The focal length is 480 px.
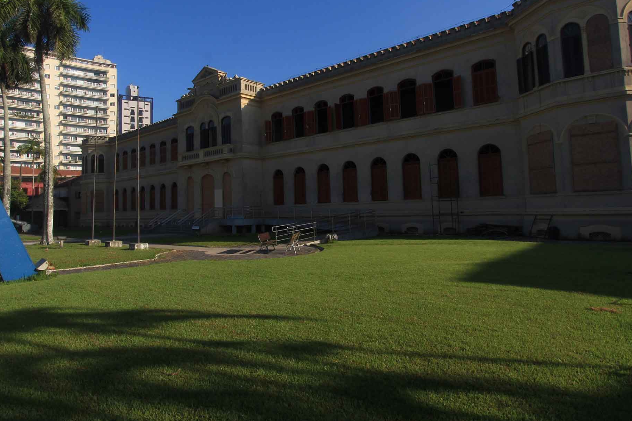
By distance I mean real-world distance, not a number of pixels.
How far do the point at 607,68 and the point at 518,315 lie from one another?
15.9 metres

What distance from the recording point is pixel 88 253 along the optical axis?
17.7 meters

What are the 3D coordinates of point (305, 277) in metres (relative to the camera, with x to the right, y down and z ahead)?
(-0.23, 1.37, 9.98)

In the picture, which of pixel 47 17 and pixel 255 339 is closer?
pixel 255 339

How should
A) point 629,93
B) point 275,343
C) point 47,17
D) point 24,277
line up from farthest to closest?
point 47,17 → point 629,93 → point 24,277 → point 275,343

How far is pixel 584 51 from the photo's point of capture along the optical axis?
60.7ft

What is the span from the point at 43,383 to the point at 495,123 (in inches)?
836

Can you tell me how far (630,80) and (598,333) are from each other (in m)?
16.0

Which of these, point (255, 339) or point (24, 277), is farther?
point (24, 277)

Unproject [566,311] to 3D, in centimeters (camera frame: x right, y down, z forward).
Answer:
(316, 127, 645)

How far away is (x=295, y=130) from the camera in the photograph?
29.8 metres

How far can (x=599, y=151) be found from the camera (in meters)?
18.4

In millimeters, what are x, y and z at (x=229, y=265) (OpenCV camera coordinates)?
(-2302, 1436, 12494)

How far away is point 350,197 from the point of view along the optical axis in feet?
88.8

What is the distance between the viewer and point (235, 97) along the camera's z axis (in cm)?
3065

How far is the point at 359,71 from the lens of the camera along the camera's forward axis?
26.2 metres

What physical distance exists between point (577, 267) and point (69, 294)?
10.1m

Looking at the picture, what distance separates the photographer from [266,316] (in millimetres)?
6411

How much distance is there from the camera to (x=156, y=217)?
3966cm

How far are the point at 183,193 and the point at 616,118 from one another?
27523 mm

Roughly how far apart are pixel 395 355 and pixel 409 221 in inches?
785

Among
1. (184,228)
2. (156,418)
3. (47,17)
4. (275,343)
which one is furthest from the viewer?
(184,228)

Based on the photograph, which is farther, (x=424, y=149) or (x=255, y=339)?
(x=424, y=149)
